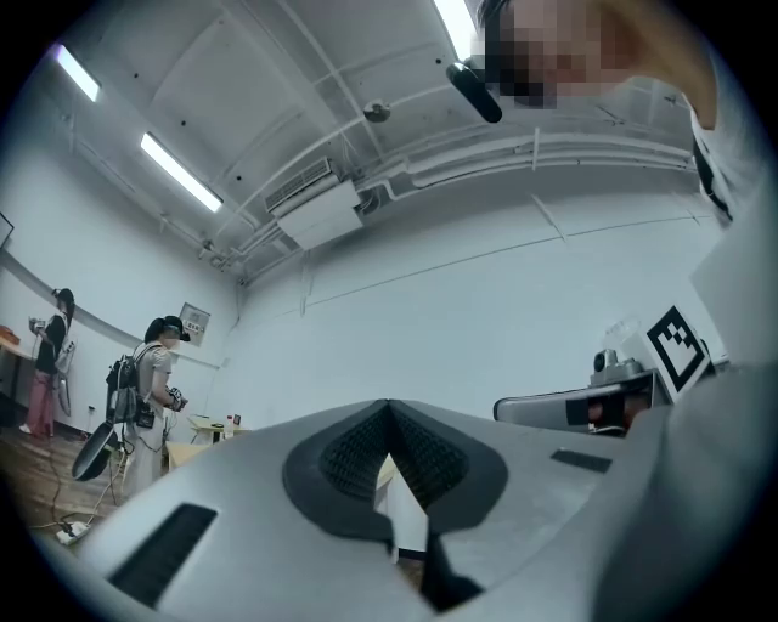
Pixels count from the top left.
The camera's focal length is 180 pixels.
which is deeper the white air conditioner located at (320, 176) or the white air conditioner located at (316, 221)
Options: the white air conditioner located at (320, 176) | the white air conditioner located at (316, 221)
the white air conditioner located at (316, 221)
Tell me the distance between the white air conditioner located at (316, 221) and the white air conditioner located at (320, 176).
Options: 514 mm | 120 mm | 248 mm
514 mm
